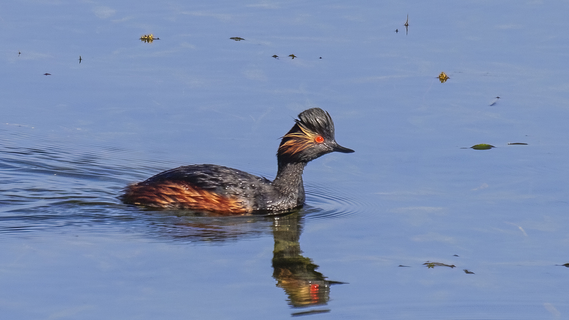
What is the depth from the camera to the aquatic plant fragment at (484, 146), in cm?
1221.9
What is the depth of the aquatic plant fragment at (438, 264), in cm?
866.4
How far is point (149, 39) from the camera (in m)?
16.406
